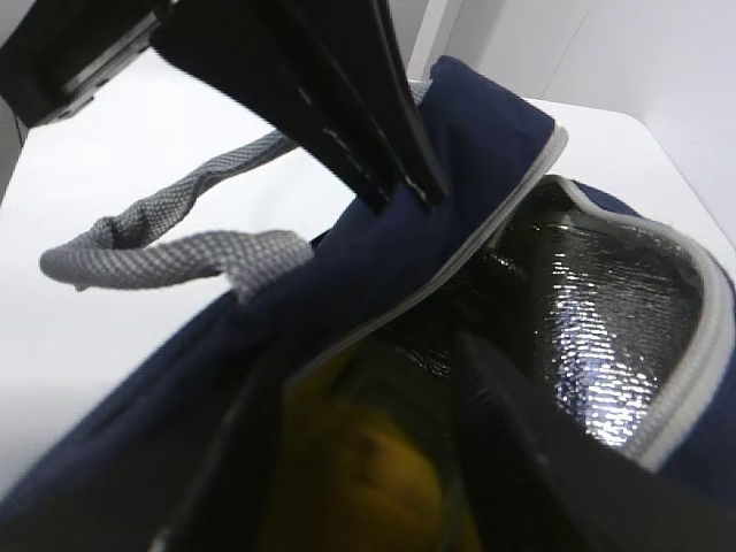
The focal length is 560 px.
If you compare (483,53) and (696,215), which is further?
(483,53)

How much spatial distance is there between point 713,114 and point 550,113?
0.17m

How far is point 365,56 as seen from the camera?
12.7 centimetres

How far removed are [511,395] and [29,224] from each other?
372 mm

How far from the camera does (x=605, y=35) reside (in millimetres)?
726

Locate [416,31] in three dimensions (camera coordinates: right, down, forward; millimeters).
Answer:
(98, -477, 1210)

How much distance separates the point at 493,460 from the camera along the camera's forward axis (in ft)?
0.30

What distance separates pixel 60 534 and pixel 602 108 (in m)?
0.77

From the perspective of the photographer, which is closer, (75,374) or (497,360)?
(497,360)

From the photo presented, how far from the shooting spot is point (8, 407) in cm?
28.9

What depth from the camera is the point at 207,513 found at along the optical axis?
0.07 meters

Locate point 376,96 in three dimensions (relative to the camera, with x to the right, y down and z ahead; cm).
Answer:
(0.1, -3.7, 13.1)

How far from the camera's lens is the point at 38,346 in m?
0.32

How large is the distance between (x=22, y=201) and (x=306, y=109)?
12.93 inches

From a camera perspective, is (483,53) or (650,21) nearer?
(650,21)

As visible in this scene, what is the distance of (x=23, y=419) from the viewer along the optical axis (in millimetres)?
287

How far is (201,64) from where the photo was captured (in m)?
0.13

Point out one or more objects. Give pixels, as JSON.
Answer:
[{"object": "yellow pear", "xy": [391, 483]}]
